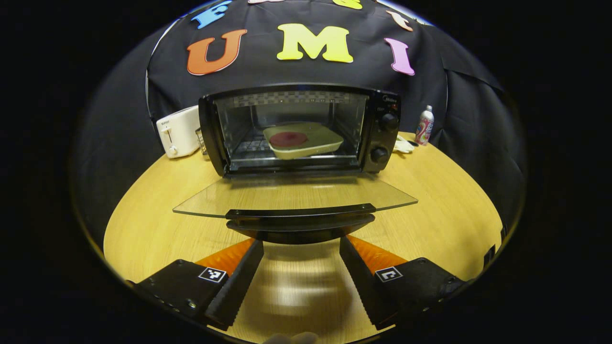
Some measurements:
Check whether the distance from the camera to point (374, 197) is below 10 centimeters. Yes or no?
Answer:
No.
From the camera's point of view, is point (224, 107) more than 12 centimeters away? Yes or no?
Answer:
Yes.
What's the camera's distance to point (290, 253)? Report lengths in centimetres.
Answer:
Roughly 16.8 centimeters.
